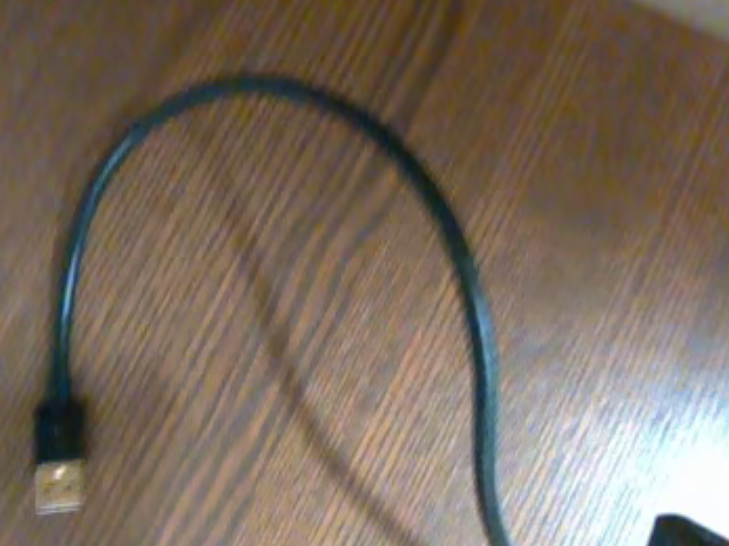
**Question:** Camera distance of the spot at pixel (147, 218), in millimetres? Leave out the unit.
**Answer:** 220

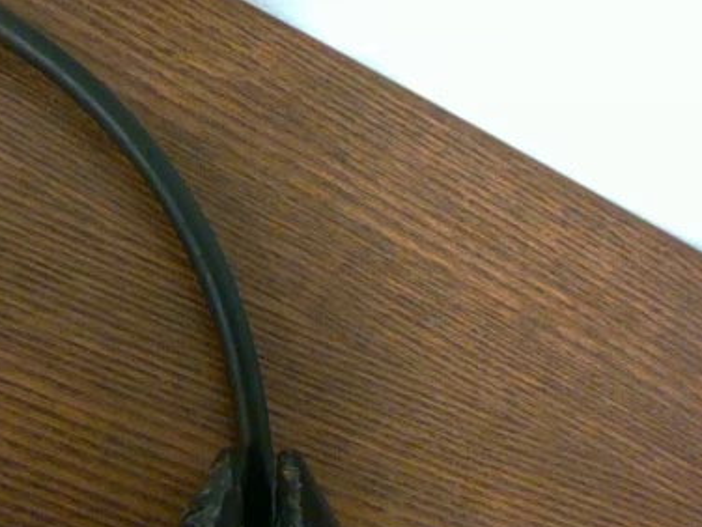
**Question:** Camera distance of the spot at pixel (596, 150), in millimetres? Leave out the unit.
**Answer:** 145

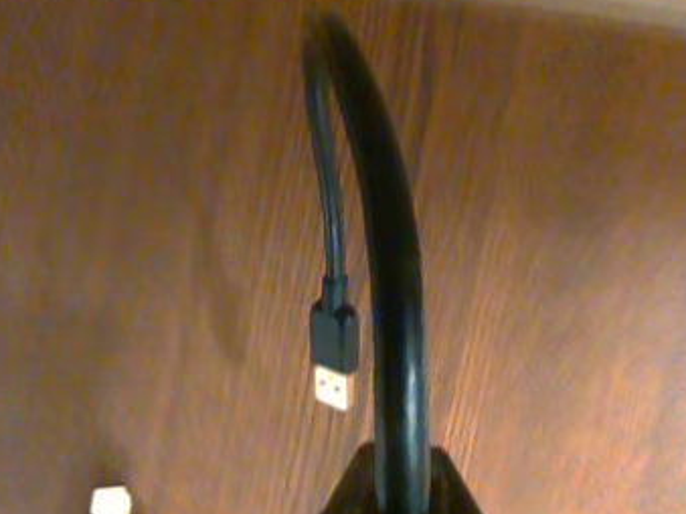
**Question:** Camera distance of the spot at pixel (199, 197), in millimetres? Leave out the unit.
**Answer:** 293

